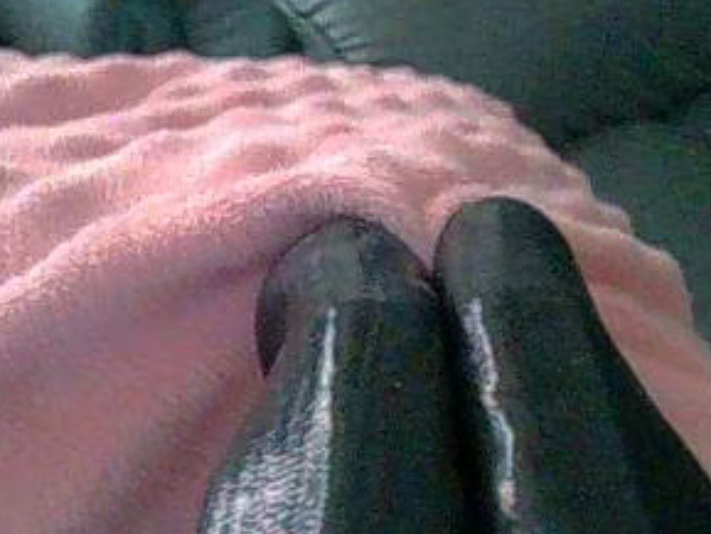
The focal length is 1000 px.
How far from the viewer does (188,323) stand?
0.101 metres

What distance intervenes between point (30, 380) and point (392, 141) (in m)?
0.069

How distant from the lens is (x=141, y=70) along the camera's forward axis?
186 millimetres

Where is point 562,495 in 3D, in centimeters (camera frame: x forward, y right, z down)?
(6.2, 1.3, 1.4)

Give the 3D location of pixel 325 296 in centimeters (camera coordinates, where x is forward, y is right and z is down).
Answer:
(8.0, -0.2, 0.2)

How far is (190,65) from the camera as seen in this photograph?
19.0cm

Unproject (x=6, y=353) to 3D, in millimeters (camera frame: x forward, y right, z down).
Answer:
(94, -33, 8)

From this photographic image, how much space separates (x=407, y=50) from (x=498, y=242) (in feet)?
1.762

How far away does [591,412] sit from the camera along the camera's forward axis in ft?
0.220

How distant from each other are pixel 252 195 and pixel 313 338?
0.113ft

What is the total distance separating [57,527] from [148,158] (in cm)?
6.2

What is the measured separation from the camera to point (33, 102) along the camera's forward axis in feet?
0.556

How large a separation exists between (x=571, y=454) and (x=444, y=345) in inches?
0.69

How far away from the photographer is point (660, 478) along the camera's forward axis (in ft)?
0.212

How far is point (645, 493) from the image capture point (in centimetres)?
6.3

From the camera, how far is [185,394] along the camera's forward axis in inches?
3.85

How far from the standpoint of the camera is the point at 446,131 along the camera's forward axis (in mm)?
157
